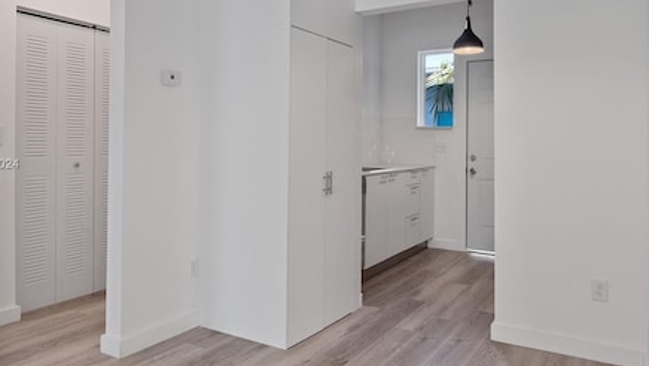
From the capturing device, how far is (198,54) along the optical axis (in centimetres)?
328

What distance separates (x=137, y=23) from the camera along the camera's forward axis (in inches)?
113

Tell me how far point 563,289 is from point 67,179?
3.29 m

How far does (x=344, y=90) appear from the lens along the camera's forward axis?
11.7 ft

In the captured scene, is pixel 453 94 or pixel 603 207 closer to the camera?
pixel 603 207

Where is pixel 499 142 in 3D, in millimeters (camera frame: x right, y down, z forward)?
(1029, -244, 3161)

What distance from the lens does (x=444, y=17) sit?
571cm

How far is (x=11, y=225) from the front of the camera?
3289 mm

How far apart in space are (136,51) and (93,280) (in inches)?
76.5

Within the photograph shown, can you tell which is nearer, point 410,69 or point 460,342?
point 460,342

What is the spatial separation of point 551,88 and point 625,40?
42 centimetres

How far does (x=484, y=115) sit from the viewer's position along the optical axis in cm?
557

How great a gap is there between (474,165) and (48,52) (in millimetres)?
4140

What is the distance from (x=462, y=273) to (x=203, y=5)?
10.4 ft

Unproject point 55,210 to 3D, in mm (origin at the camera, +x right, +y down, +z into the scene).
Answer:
(-1879, 191, 3642)

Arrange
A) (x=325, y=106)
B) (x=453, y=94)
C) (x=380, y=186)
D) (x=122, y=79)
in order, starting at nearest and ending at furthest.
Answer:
1. (x=122, y=79)
2. (x=325, y=106)
3. (x=380, y=186)
4. (x=453, y=94)

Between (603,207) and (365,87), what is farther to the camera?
(365,87)

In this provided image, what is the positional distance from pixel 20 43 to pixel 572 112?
339cm

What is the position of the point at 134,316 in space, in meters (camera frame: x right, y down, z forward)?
(-1.06, 0.74, 2.94)

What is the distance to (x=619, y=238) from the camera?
9.53 feet

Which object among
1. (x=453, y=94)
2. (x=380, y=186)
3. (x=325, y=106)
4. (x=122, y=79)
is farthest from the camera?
(x=453, y=94)

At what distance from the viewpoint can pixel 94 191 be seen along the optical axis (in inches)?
154

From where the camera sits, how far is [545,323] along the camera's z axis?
310 cm
